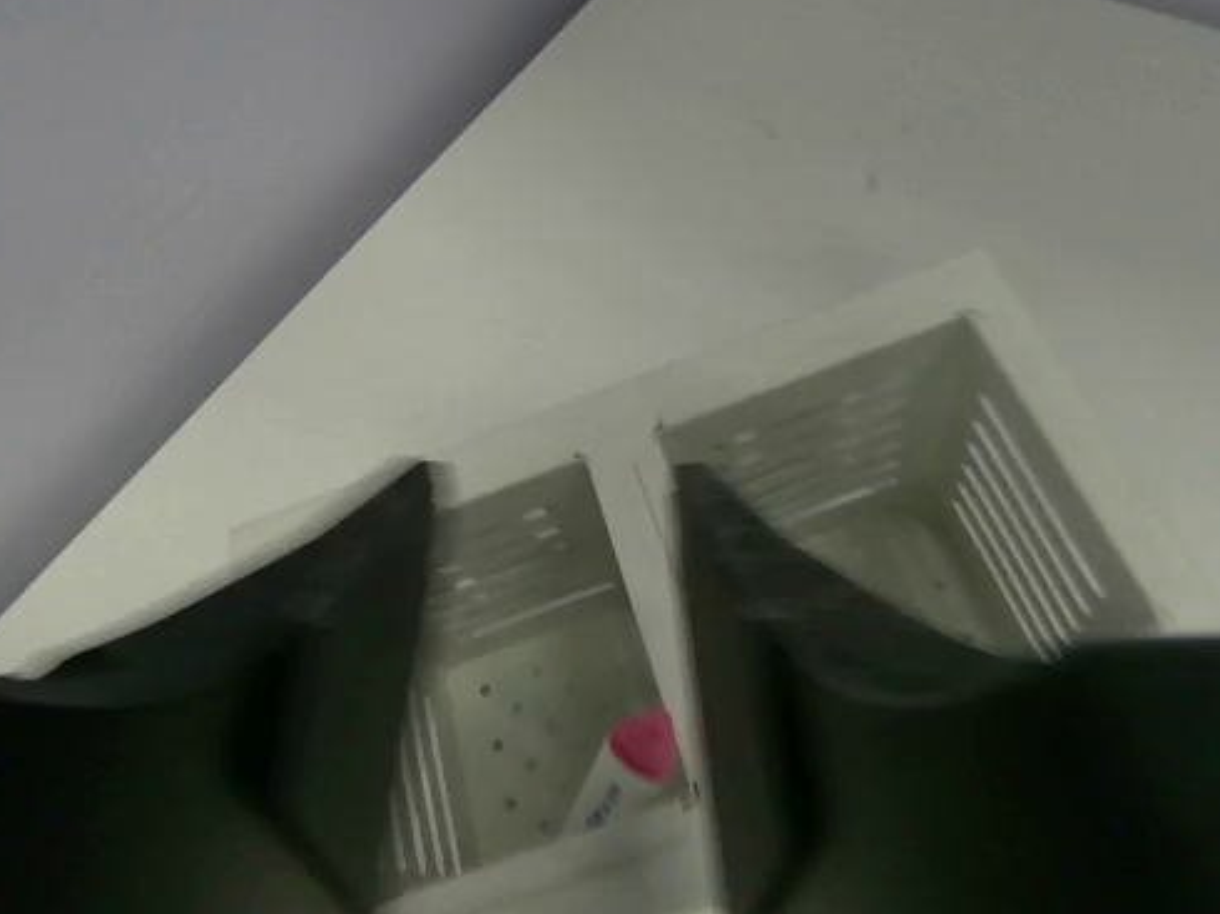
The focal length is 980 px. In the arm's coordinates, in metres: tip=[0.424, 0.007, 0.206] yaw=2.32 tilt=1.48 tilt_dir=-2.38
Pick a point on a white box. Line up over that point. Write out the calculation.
White box: pixel (1007, 481)
Where the gripper would land: (689, 756)
Offset right in the picture ≈ 0.087 m
Offset up in the picture ≈ 0.033 m
Picture right, in the arm's axes = (cos(yaw), sin(yaw)) = (cos(2.32), sin(2.32)) = (-0.681, 0.732)
Picture up, in the arm's axes = (-sin(yaw), cos(yaw)) = (-0.732, -0.681)
Move = offset right · picture right + offset up · picture up = 0.087 · (-0.681, 0.732) + 0.033 · (-0.732, -0.681) = (-0.083, 0.041) m
Goal = tip + move = (0.424, 0.007) + (-0.083, 0.041) = (0.341, 0.048) m
Distance to move = √((-0.083)² + 0.041²) = 0.093 m
Lined up already (within 0.02 m)? 0.093 ≥ 0.02, so no
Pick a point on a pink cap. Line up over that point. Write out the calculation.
Pink cap: pixel (628, 755)
Where the gripper would land: (689, 756)
Offset right in the picture ≈ 0.000 m
Offset up in the picture ≈ -0.026 m
Picture right, in the arm's axes = (cos(yaw), sin(yaw)) = (cos(2.32), sin(2.32)) = (-0.681, 0.732)
Picture up, in the arm's axes = (-sin(yaw), cos(yaw)) = (-0.732, -0.681)
Move = offset right · picture right + offset up · picture up = 0.000 · (-0.681, 0.732) + (-0.026) · (-0.732, -0.681) = (0.019, 0.018) m
Goal = tip + move = (0.424, 0.007) + (0.019, 0.018) = (0.443, 0.025) m
Distance to move = √(0.019² + 0.018²) = 0.026 m
Lined up already (within 0.02 m)? 0.026 ≥ 0.02, so no
